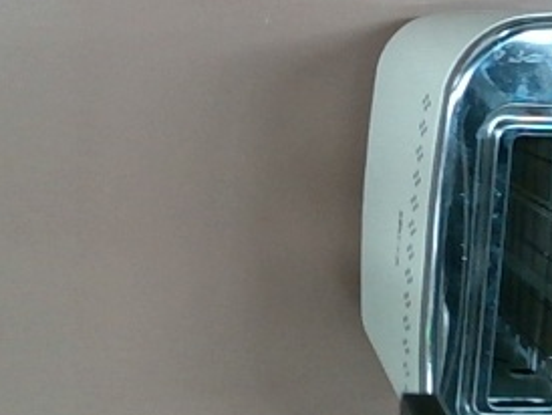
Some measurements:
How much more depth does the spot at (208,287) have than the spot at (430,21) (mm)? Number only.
82
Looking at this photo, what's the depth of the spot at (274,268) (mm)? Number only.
573
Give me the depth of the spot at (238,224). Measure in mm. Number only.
562
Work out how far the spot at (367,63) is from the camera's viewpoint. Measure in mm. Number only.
543
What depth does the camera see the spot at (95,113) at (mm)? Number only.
534
